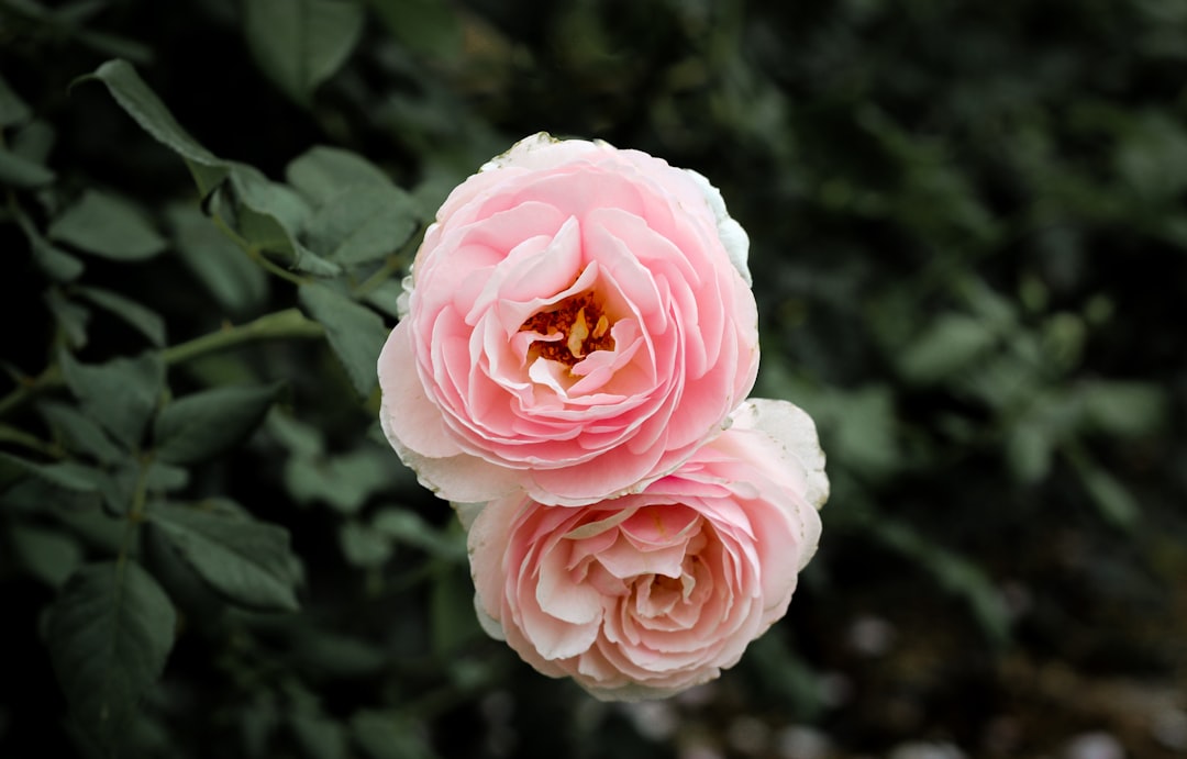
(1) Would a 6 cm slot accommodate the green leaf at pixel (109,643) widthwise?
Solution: Yep.
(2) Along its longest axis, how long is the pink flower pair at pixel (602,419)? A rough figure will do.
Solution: Somewhere around 12 cm.
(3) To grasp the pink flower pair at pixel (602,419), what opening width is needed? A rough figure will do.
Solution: 8 cm
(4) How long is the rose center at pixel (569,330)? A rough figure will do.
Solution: It's about 2 cm long.
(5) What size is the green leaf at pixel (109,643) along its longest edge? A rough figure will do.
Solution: Approximately 5 cm.
